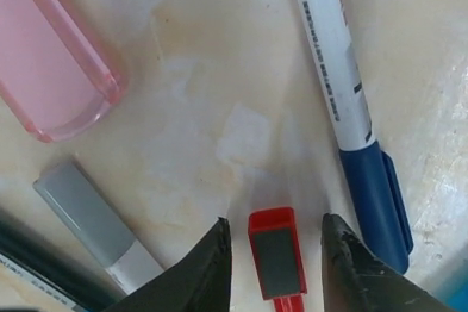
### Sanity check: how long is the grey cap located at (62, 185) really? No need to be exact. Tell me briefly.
3 centimeters or so.

